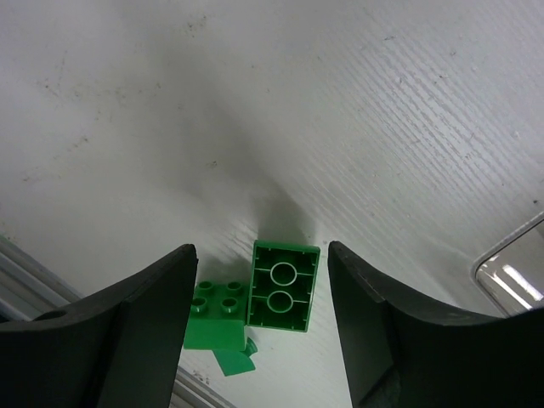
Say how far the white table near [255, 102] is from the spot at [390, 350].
around 0.125 m

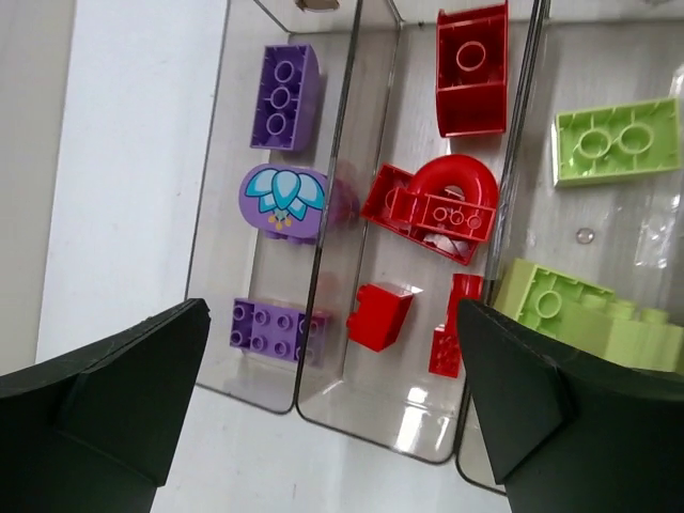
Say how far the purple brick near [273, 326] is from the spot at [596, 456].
around 0.207 m

